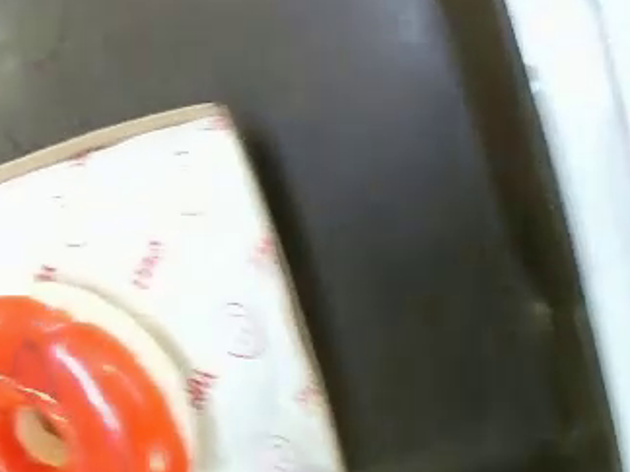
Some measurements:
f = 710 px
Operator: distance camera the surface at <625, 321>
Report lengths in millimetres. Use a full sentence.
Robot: Seen from the camera, the surface at <625, 321> lies at a depth of 375 millimeters.
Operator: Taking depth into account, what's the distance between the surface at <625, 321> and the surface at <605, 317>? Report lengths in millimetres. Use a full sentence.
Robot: The 3D distance between the surface at <625, 321> and the surface at <605, 317> comes to 12 millimeters.
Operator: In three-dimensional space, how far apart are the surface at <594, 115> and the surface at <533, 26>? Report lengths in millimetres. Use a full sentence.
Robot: Going straight from the surface at <594, 115> to the surface at <533, 26> covers 58 millimeters.
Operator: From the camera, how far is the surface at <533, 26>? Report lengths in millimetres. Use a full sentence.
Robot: The scene depth at the surface at <533, 26> is 350 millimeters.
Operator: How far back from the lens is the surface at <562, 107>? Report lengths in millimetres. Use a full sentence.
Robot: The surface at <562, 107> is at a depth of 357 millimeters.
